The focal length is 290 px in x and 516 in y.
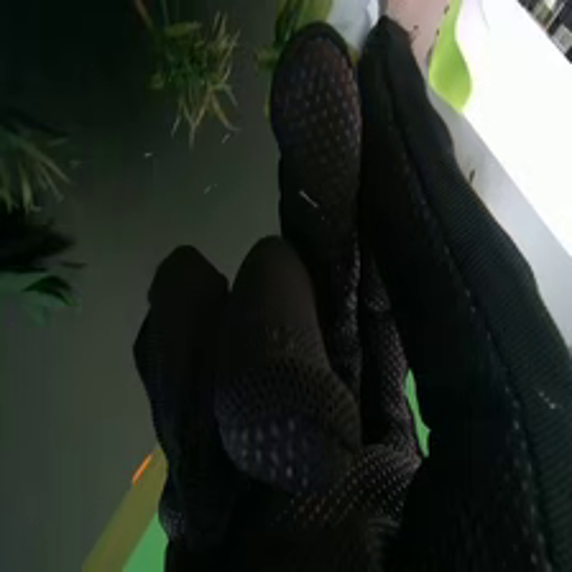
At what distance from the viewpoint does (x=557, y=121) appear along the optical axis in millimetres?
2368

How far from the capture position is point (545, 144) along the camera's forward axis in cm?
245.3

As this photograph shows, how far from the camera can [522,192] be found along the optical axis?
2.65 meters

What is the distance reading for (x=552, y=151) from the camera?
2.44 m

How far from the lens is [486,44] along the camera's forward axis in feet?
7.90

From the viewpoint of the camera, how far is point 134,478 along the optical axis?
25.5cm

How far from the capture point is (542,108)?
7.832 feet

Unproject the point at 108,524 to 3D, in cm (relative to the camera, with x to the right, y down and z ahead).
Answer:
(-15.8, 11.9, 25.1)

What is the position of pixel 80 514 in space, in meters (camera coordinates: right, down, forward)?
(-0.146, 0.091, 0.200)

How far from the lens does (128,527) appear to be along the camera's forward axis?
0.934 ft

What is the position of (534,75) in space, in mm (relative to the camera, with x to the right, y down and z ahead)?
(2015, -961, 2343)

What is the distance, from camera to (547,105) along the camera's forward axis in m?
2.37
